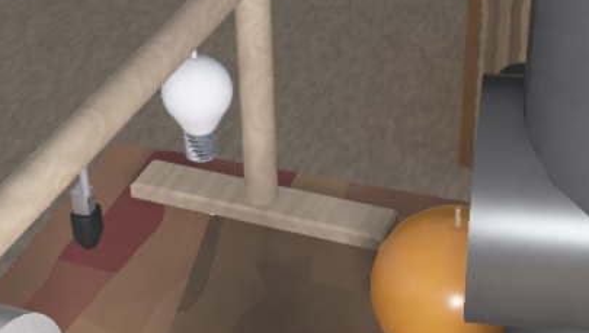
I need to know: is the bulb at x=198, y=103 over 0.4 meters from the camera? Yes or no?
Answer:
yes
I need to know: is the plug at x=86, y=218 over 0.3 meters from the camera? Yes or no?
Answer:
yes
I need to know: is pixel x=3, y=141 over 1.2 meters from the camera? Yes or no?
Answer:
yes
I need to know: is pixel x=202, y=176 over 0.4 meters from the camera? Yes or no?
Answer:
yes
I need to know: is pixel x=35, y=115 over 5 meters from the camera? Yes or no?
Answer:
no
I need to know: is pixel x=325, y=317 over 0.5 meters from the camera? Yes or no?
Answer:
yes
